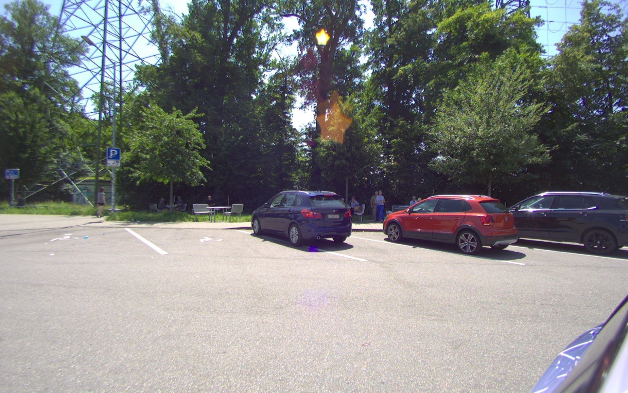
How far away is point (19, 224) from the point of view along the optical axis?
14367 mm

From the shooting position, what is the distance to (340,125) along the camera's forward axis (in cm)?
1830

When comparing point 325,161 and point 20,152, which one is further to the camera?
point 20,152

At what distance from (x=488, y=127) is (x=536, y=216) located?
279 inches

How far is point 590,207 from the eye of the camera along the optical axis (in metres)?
8.68

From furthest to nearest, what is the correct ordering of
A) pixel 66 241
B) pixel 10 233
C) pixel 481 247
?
1. pixel 10 233
2. pixel 66 241
3. pixel 481 247

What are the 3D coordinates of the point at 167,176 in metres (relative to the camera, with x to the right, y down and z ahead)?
(-7.63, -0.84, 17.42)

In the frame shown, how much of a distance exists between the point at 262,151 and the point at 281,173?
300cm

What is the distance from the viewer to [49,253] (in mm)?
7755

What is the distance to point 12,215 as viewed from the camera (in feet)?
63.7

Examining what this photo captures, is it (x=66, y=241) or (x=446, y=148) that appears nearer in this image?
(x=66, y=241)

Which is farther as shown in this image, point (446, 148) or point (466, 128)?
point (446, 148)

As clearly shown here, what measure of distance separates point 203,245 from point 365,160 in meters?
11.3

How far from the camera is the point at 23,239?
10.1 metres

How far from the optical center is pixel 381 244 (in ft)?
31.3

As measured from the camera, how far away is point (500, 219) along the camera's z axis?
26.3ft

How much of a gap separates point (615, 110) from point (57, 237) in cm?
3215

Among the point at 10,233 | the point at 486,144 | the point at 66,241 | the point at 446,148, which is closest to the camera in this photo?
the point at 66,241

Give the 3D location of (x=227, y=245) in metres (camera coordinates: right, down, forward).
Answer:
(-2.33, 1.43, 9.22)

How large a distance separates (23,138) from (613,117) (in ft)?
140

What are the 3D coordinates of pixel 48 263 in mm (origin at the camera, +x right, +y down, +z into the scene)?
(-5452, 1413, 6784)

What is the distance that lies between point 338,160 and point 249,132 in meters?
14.2

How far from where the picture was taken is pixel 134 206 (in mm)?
30533
